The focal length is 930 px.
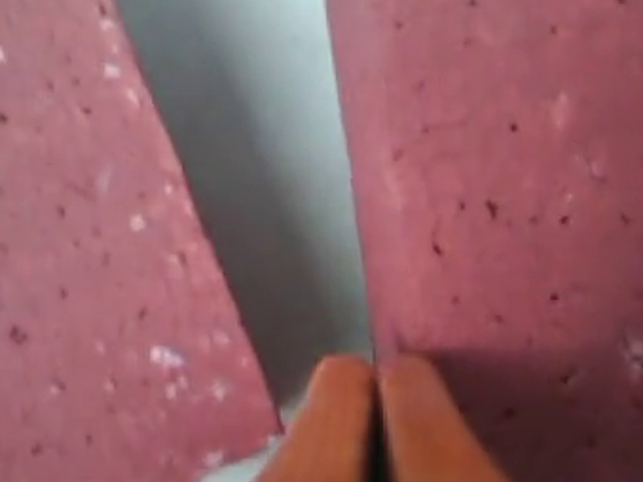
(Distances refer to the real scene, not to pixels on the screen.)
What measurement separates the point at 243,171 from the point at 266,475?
11.4 cm

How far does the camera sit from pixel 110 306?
14.1 centimetres

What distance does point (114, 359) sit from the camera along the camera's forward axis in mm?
141

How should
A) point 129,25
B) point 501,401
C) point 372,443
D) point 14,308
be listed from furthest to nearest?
point 129,25 → point 14,308 → point 501,401 → point 372,443

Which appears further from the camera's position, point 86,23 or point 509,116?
point 86,23

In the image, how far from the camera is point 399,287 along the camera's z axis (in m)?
0.118

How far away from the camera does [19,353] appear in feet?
0.457

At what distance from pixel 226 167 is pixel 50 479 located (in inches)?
3.09

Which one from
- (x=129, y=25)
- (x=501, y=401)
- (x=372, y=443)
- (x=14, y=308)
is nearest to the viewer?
(x=372, y=443)

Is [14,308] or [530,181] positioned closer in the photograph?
[530,181]

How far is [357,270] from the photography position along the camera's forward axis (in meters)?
0.197

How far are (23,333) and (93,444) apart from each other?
19 millimetres

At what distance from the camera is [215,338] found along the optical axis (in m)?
0.142

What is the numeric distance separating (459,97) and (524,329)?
0.030 metres

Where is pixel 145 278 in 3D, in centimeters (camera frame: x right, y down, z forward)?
(-2.6, 0.5, 14.2)

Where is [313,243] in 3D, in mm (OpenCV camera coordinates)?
(-2, 1, 197)

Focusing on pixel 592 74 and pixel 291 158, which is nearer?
pixel 592 74

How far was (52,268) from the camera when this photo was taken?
0.141m

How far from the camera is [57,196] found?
142 mm

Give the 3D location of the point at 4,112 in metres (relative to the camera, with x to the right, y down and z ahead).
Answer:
(-0.047, -0.019, 0.142)

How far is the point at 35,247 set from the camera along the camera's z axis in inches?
5.54

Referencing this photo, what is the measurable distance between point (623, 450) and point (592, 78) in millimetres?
48
